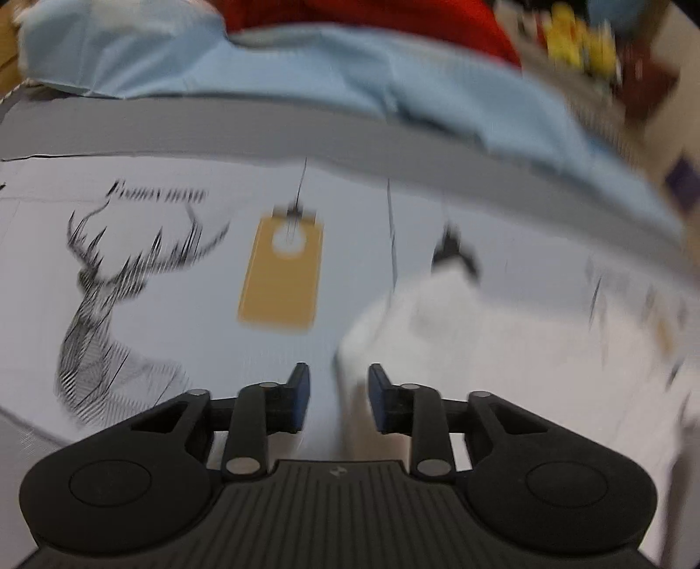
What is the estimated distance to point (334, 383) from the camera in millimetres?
229

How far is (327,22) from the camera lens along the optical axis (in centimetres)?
40.1

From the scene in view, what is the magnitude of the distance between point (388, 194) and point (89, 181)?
35.7cm

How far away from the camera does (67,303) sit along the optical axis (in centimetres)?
21.0

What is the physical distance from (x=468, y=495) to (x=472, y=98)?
571mm

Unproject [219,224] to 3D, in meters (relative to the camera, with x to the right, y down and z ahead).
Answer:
(-0.112, -0.063, 0.283)

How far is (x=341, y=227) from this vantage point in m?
0.308

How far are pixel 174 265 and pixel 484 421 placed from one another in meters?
0.258

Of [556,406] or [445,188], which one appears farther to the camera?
[445,188]

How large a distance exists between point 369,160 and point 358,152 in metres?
0.021

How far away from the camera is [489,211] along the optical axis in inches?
14.69

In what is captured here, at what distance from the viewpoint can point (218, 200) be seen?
0.298m

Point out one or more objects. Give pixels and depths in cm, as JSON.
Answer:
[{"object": "light blue sheet", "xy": [306, 74], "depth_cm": 43.5}, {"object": "printed bed sheet", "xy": [183, 306], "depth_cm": 23.6}]

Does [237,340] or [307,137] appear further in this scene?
[307,137]

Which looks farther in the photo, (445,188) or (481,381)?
(445,188)

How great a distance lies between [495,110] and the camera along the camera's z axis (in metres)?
0.447

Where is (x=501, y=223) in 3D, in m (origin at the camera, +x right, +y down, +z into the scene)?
(0.200, -0.086, 0.366)

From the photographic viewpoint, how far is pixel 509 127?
0.453 metres
